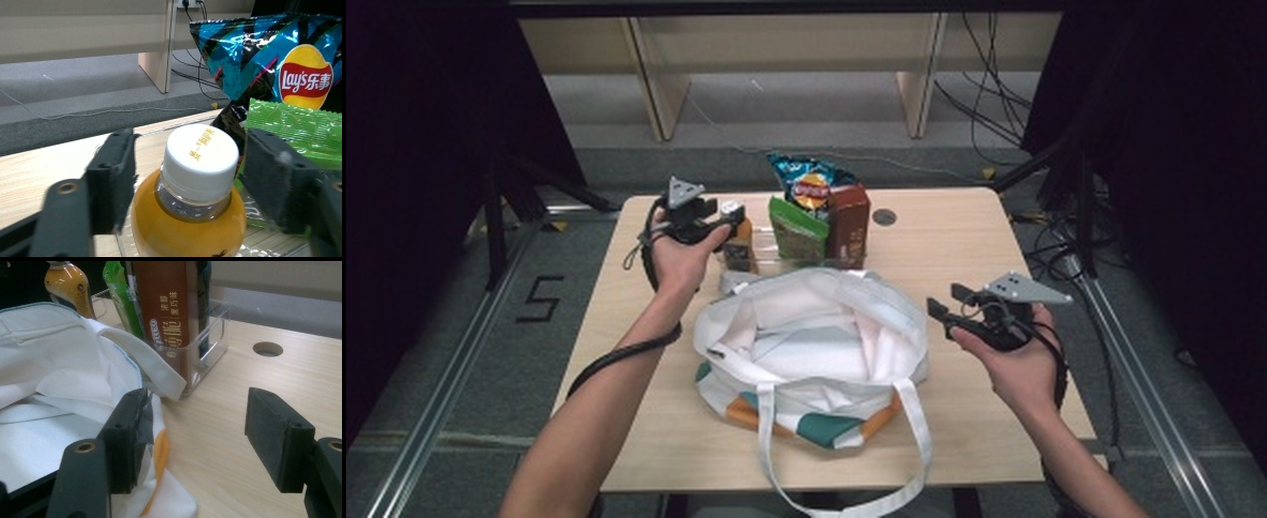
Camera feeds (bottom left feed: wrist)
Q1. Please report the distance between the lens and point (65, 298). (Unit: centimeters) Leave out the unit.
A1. 33.3

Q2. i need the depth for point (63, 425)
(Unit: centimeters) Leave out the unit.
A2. 29.5

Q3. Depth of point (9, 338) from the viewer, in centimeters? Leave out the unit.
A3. 28.0

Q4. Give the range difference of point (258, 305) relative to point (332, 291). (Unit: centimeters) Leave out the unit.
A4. 80.9

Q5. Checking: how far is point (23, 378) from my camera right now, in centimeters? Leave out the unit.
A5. 32.1

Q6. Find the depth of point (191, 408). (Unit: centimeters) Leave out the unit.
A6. 30.3

